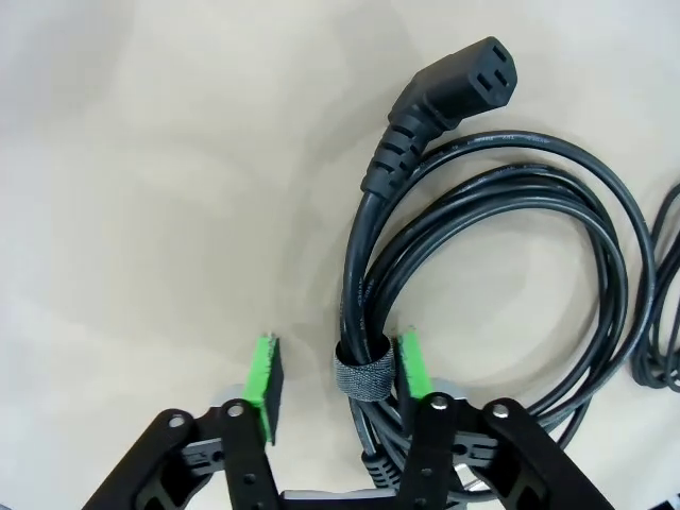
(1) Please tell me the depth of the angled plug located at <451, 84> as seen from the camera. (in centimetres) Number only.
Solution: 9.7
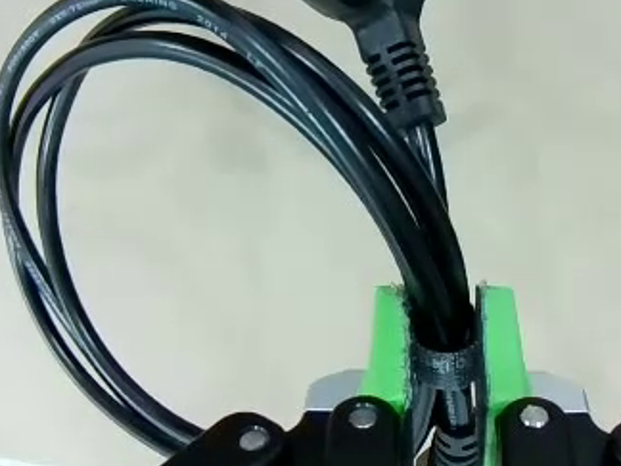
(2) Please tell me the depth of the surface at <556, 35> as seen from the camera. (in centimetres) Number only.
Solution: 27.9
